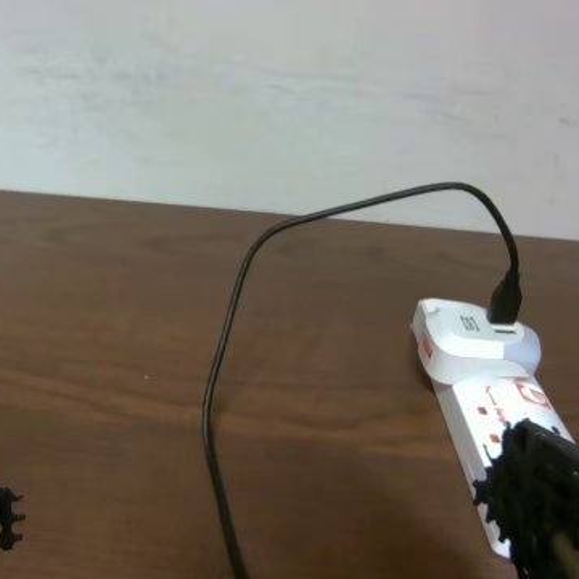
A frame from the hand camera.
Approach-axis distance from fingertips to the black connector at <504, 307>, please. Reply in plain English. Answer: Looks like 22.7 cm.
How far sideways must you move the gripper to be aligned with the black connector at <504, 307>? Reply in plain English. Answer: 17.4 cm to the right or so.
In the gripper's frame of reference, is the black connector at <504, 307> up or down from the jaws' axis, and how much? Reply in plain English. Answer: Go 7.9 cm down.
